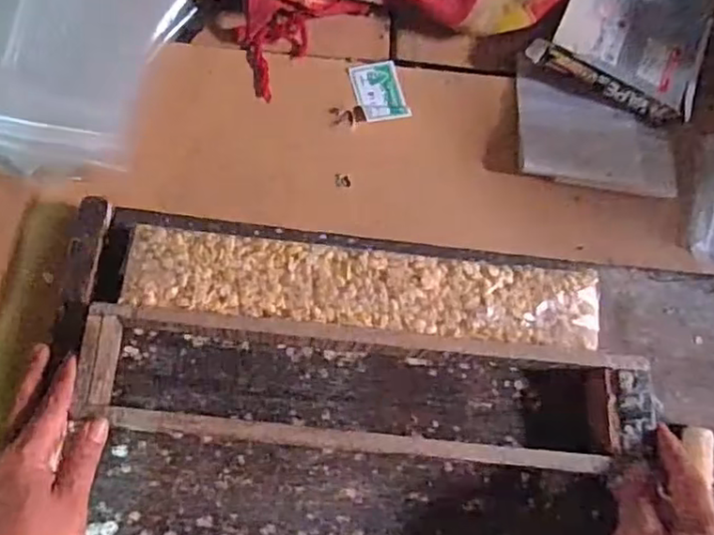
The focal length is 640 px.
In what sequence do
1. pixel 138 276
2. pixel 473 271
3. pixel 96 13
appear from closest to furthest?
pixel 138 276
pixel 473 271
pixel 96 13

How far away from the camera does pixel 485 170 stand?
0.62 m

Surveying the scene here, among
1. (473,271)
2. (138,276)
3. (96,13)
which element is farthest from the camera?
(96,13)

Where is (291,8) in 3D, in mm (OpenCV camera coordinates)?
(-64, -247, 599)

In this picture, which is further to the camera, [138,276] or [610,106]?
[610,106]

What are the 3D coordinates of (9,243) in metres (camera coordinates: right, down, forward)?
(-0.296, -0.020, 0.512)

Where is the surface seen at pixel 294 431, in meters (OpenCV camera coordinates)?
(-0.047, 0.119, 0.470)

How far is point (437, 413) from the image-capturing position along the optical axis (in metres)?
0.53

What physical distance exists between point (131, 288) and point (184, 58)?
0.24 meters

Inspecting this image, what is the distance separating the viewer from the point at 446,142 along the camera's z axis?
622 mm

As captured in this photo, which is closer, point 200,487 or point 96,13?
point 200,487

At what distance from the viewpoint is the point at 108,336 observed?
1.509ft

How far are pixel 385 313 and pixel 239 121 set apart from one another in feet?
0.75

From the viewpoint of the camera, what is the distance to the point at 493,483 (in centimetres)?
51.7

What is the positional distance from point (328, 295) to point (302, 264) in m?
0.03

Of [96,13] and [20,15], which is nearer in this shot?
[20,15]

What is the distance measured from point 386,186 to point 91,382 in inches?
12.35

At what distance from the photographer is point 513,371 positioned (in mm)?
548

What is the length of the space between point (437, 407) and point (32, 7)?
49.5 cm

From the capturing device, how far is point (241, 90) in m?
0.59

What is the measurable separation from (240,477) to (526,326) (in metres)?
0.25

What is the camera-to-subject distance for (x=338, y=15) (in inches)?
24.18

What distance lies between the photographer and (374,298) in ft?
1.65
